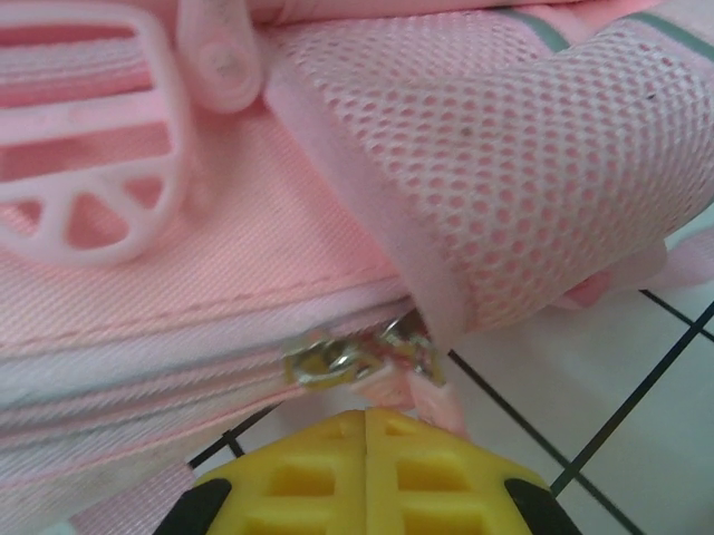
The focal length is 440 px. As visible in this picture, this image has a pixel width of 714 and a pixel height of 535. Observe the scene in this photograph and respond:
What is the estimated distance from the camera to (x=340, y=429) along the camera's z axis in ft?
0.266

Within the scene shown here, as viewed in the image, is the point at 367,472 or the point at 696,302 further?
the point at 696,302

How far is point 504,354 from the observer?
0.670ft

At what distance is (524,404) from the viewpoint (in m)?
0.191

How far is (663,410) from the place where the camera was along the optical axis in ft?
0.614

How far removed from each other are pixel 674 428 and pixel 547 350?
0.057 meters

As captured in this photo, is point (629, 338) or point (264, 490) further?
point (629, 338)

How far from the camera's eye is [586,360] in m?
0.201

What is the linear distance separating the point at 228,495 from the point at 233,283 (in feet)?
0.112

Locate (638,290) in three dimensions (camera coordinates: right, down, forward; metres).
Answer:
(0.144, 0.009, 0.222)

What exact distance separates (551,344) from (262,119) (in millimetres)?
175

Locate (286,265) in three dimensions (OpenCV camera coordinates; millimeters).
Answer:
(-13, -1, 82)

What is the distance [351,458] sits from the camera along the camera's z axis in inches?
2.74

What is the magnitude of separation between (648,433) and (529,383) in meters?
0.050

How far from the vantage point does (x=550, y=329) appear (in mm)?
211

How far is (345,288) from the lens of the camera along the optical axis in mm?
84

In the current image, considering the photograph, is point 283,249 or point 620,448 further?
point 620,448
